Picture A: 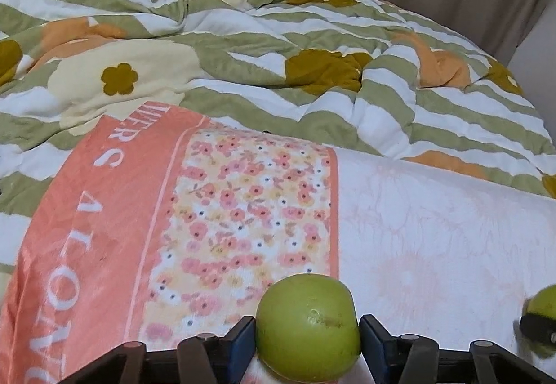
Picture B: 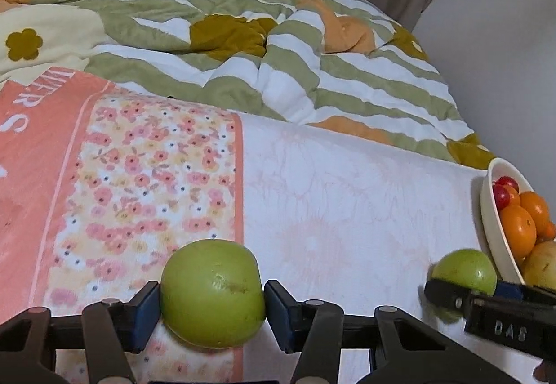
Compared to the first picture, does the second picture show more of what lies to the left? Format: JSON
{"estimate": "no"}
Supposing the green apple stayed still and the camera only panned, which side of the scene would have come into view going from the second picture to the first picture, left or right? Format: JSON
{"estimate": "left"}
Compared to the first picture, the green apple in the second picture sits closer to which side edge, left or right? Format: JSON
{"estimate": "left"}
